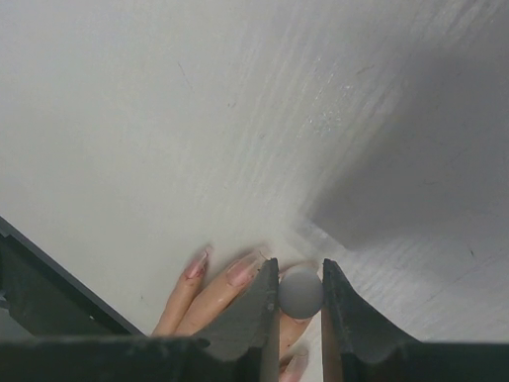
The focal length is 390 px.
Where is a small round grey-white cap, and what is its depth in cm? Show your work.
Location: (299, 286)
Endpoints: (300, 266), (300, 319)
Size in pixels = 319 − 266 = 53 px
Actual size ≈ 1.8 cm
Distance from the camera = focal length × actual size / size in pixels = 390 × 1.8 / 53 = 13.2 cm
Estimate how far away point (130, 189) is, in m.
0.20
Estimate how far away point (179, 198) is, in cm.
18.5
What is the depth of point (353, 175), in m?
0.14
